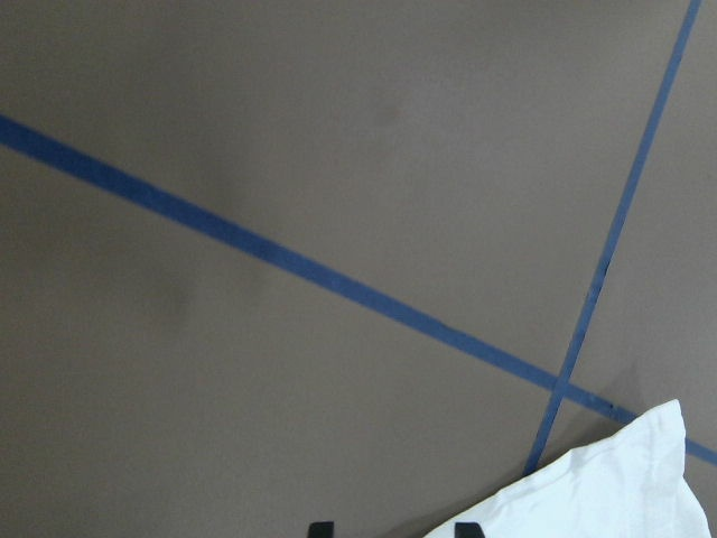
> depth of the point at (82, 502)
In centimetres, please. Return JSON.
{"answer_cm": 20.6}
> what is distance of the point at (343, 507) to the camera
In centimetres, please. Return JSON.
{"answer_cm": 25.8}
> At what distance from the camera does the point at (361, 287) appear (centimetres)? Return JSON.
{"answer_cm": 25.4}
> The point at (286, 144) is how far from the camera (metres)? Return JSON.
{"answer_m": 0.234}
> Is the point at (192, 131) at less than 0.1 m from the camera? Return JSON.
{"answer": false}
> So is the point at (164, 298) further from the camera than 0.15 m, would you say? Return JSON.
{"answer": true}
